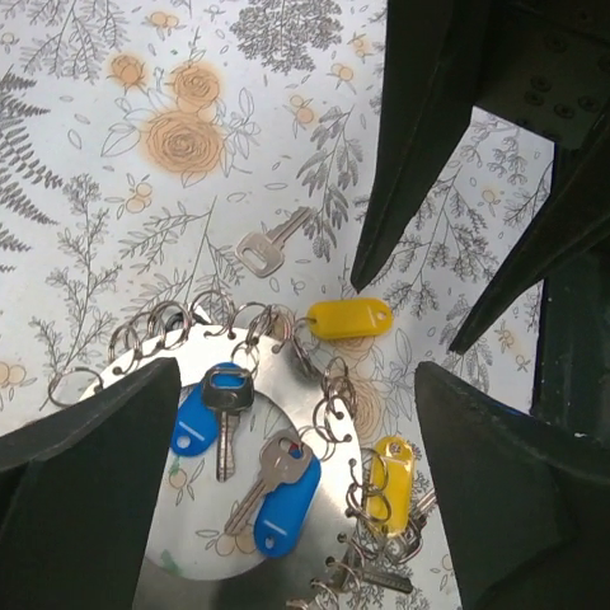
> width of the yellow key at (351, 318)?
about 20 mm
> wondering how long the yellow key at (351, 318) is
about 47 mm
> Tell me how far into the scene the blue key at (280, 520) sits, measured from the camera.
about 223 mm
